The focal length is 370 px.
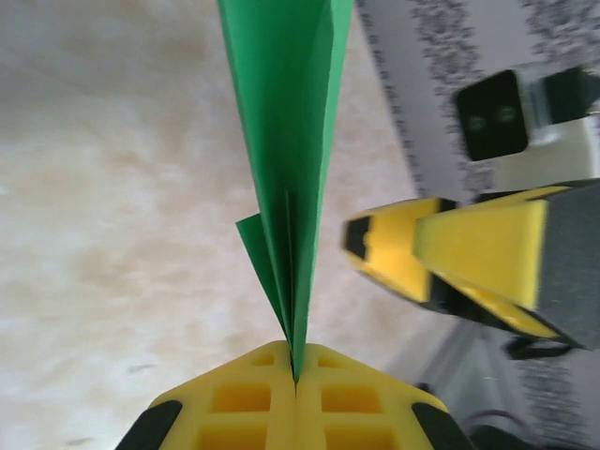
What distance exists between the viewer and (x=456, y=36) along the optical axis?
519 millimetres

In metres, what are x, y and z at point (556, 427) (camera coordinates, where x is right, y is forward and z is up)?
(0.439, 0.610, -0.332)

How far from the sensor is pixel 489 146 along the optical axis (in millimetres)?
196

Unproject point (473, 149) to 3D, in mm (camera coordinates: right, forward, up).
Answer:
(101, 205, 44)

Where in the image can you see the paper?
(286,141)

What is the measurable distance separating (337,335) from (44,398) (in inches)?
10.46

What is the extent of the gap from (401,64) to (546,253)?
21.54 inches

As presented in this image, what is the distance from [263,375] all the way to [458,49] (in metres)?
0.585

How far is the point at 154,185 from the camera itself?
0.937 ft

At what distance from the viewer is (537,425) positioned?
24.82 inches

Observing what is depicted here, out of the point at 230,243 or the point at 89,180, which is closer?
the point at 89,180

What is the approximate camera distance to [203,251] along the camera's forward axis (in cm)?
30.6

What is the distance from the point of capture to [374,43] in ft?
1.905

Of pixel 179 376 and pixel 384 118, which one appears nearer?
pixel 179 376

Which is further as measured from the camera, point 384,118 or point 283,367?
point 384,118

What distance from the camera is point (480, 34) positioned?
0.499 m

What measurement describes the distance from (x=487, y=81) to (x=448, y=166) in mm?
425

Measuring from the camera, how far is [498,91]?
7.28 inches
